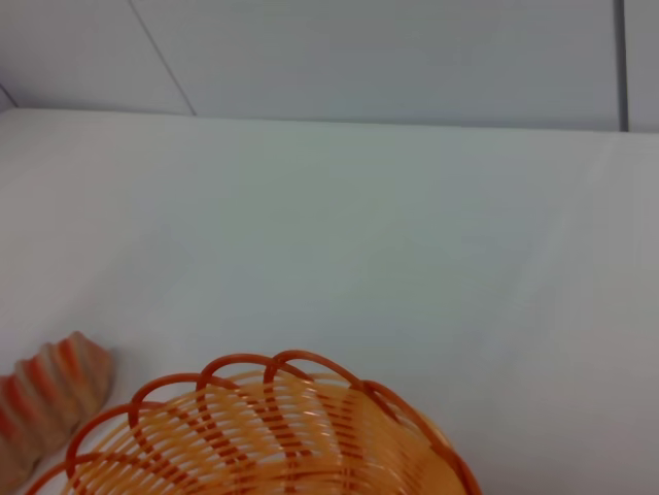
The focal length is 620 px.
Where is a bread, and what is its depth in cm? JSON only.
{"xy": [47, 398], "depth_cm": 37.7}
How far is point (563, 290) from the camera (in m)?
0.34
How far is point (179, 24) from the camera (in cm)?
56.4
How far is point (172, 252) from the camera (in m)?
0.50
